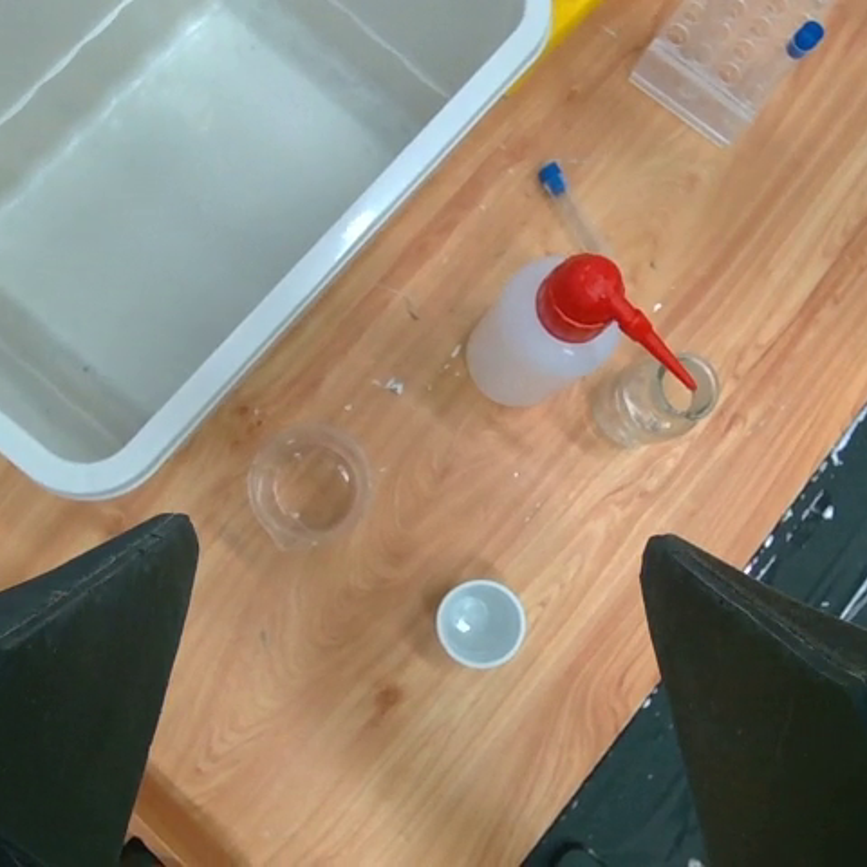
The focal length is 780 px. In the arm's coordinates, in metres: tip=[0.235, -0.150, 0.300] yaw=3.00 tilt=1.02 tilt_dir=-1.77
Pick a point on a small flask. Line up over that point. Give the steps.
Small flask: pixel (645, 410)
Where the gripper would land: (373, 548)
Offset right in the image ≈ 0.138 m
Offset up in the image ≈ 0.073 m
Image right, in the arm's axes = (cos(yaw), sin(yaw)) = (cos(3.00), sin(3.00)) = (-0.990, 0.141)
Image up, in the arm's axes = (-sin(yaw), cos(yaw)) = (-0.141, -0.990)
Move = offset right × image right + offset up × image up = 0.138 × (-0.990, 0.141) + 0.073 × (-0.141, -0.990) = (-0.147, -0.053) m
Target = tip + move = (0.235, -0.150) + (-0.147, -0.053) = (0.088, -0.203) m
Length of the move = √((-0.147)² + (-0.053)²) = 0.156 m
Already lined up (within 0.02 m)? 0.156 ≥ 0.02, so no
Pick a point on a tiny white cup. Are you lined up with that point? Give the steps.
Tiny white cup: pixel (481, 615)
Where the gripper would land: (373, 548)
Offset right in the image ≈ 0.057 m
Offset up in the image ≈ -0.034 m
Image right, in the arm's axes = (cos(yaw), sin(yaw)) = (cos(3.00), sin(3.00)) = (-0.990, 0.141)
Image up, in the arm's axes = (-sin(yaw), cos(yaw)) = (-0.141, -0.990)
Move = offset right × image right + offset up × image up = 0.057 × (-0.990, 0.141) + (-0.034) × (-0.141, -0.990) = (-0.052, 0.042) m
Target = tip + move = (0.235, -0.150) + (-0.052, 0.042) = (0.183, -0.108) m
Length of the move = √((-0.052)² + 0.042²) = 0.067 m
Lined up (within 0.02 m)? 0.067 ≥ 0.02, so no
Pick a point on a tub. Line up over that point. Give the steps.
Tub: pixel (71, 185)
Where the gripper would land: (373, 548)
Offset right in the image ≈ -0.174 m
Offset up in the image ≈ 0.197 m
Image right, in the arm's axes = (cos(yaw), sin(yaw)) = (cos(3.00), sin(3.00)) = (-0.990, 0.141)
Image up, in the arm's axes = (-sin(yaw), cos(yaw)) = (-0.141, -0.990)
Move = offset right × image right + offset up × image up = -0.174 × (-0.990, 0.141) + 0.197 × (-0.141, -0.990) = (0.144, -0.220) m
Target = tip + move = (0.235, -0.150) + (0.144, -0.220) = (0.379, -0.370) m
Length of the move = √(0.144² + (-0.220)²) = 0.263 m
Already lined up (within 0.02 m)? 0.263 ≥ 0.02, so no
